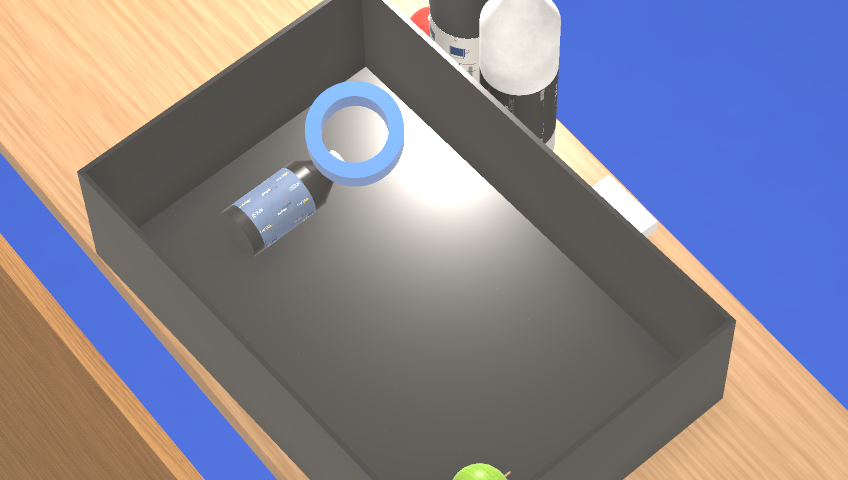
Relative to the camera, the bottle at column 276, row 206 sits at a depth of 2.86 m.
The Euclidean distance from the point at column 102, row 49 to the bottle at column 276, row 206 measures 0.35 m.
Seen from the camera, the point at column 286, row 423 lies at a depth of 2.69 m.
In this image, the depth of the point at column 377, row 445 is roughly 2.76 m.
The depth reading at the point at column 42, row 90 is 3.02 m.
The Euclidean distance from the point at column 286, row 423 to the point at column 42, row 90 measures 0.58 m.
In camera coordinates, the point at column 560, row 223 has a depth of 2.84 m.
